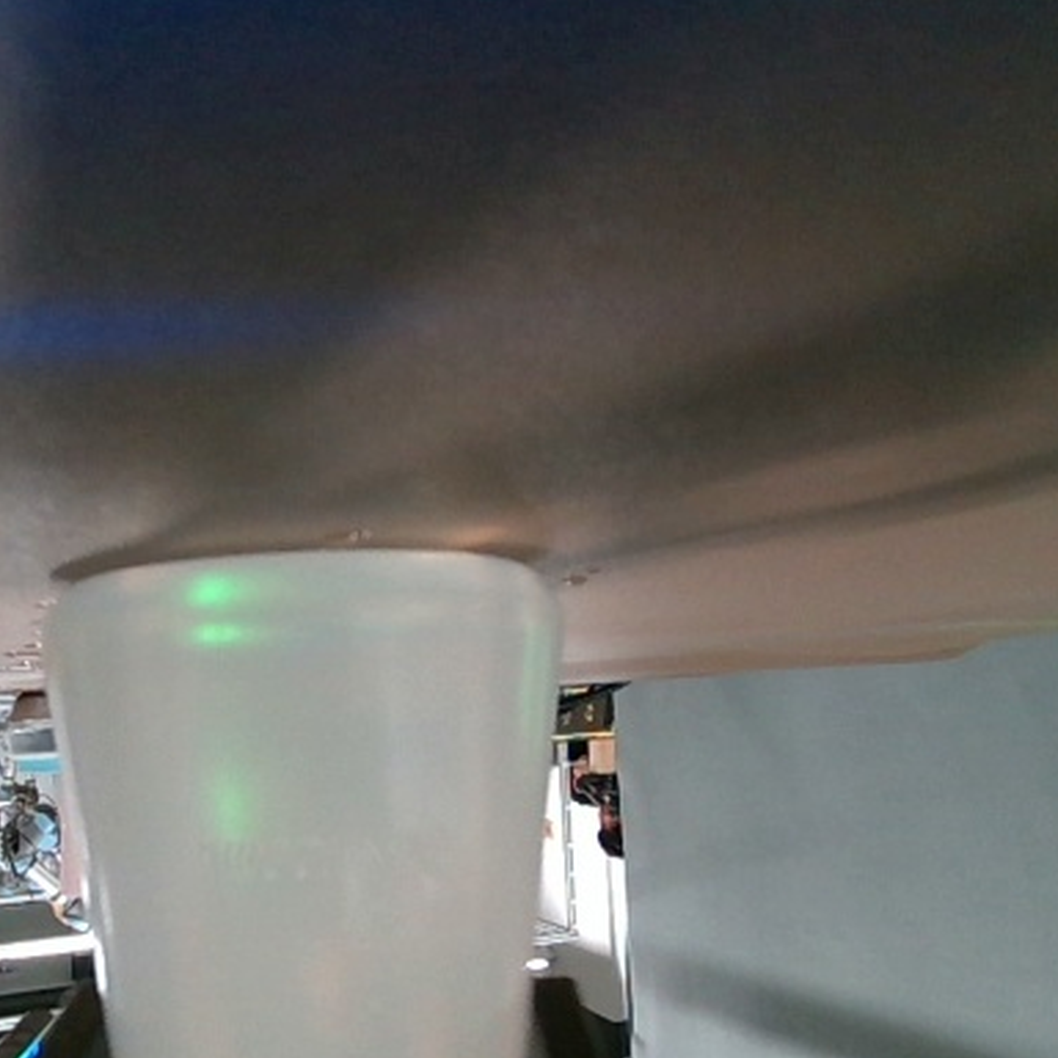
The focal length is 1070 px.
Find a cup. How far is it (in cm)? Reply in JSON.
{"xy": [301, 734], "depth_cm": 11.5}
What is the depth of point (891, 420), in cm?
8.4
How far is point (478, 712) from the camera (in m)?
0.122
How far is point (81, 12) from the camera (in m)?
0.032
